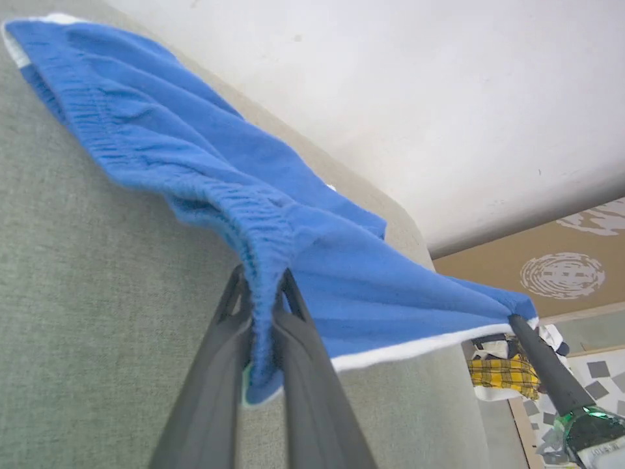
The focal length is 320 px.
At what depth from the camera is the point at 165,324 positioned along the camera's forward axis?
150 millimetres

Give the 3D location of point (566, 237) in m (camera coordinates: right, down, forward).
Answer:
(0.689, 0.007, 0.936)

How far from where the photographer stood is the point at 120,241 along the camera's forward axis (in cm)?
14.7

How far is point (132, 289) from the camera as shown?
14.3 cm

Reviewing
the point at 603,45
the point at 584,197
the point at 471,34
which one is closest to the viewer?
the point at 471,34

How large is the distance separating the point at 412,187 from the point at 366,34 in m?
0.425

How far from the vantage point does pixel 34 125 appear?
0.135 metres

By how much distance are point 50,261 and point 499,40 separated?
58.1cm

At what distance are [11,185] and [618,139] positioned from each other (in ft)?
3.325

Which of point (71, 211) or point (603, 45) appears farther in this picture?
point (603, 45)

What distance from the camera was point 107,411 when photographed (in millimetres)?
119

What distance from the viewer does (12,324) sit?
0.336 ft

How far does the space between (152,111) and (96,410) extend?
0.452 ft

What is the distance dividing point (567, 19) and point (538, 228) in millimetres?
666

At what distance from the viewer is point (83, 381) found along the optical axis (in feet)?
0.378

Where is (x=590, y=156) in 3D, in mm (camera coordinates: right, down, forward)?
(633, -179, 777)

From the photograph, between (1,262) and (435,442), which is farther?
(435,442)

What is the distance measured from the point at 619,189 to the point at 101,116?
126.1cm

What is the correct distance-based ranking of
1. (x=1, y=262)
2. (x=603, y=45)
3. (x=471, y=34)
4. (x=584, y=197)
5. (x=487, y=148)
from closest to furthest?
(x=1, y=262), (x=471, y=34), (x=603, y=45), (x=487, y=148), (x=584, y=197)

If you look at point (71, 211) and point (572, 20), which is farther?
point (572, 20)

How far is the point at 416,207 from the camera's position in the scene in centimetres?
87.3

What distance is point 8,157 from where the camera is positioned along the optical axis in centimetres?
12.0

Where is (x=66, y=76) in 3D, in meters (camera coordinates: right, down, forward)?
(-0.120, -0.078, 0.138)
